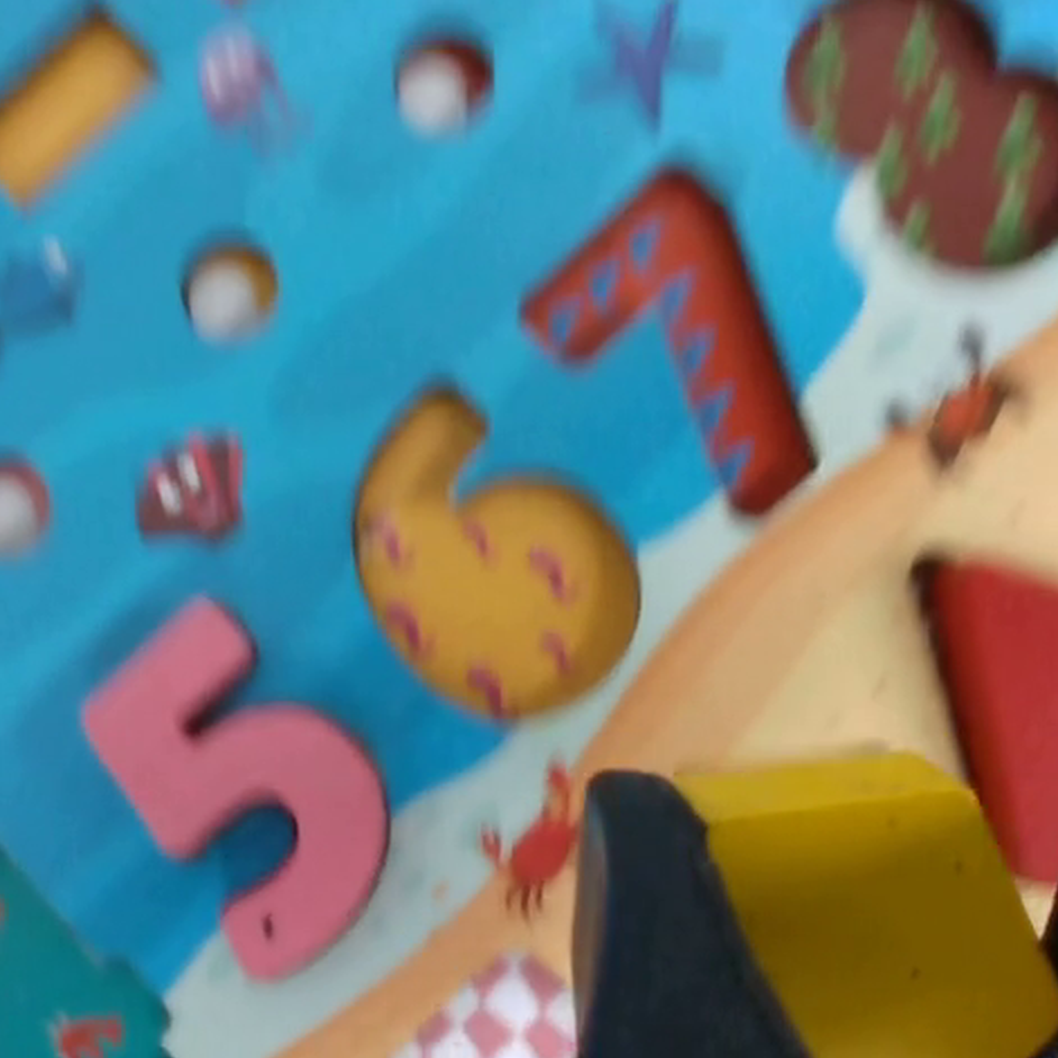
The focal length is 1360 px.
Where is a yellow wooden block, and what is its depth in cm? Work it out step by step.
Position in the image: (93, 73)
Opposite edges: (29, 74), (93, 140)
Span in the image = sqrt((93 - 29)^2 + (140 - 74)^2) = 92 px
Real span: about 1.2 cm
Depth = focal length * real span / span in the image = 1360 * 1.2 / 92 = 17.7 cm
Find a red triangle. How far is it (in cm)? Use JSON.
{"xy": [996, 621], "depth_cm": 14.9}
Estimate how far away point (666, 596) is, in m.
0.159
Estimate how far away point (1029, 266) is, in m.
0.160
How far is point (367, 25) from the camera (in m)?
0.170
